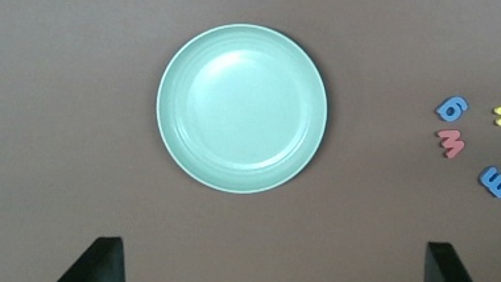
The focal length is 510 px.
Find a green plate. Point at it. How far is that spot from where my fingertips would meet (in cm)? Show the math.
Where the fingertips would meet: at (275, 267), depth ≈ 16.4 cm
Green plate: at (243, 95), depth ≈ 61.8 cm
Forward = object depth - fingertip depth = 61.8 - 16.4 = 45.4 cm
Right of the fingertips ≈ -6.7 cm
Down from the fingertips ≈ -3.7 cm
Straight-line distance = sqrt(forward^2 + right^2 + down^2) = sqrt(45.4^2 + (-6.7)^2 + (-3.7)^2) = 46.0 cm
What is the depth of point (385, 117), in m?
0.625
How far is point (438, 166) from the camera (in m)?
0.630
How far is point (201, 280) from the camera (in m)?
0.636
